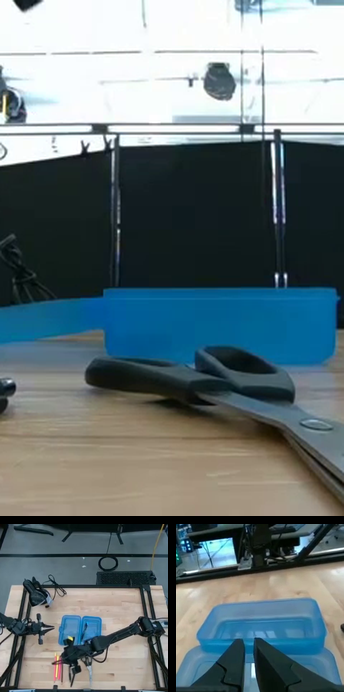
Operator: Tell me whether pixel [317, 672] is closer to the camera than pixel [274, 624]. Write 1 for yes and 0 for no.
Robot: 1
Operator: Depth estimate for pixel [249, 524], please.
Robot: 64.3 centimetres
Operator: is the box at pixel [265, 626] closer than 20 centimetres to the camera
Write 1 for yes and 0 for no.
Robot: 0
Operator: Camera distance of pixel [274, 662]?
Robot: 7.7 centimetres
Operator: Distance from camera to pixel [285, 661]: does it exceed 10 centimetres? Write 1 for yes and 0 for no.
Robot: 0
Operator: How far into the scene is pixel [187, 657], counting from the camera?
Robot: 30.3 centimetres
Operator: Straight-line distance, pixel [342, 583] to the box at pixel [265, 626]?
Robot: 26.4 centimetres
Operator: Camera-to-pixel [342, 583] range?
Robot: 54.2 centimetres
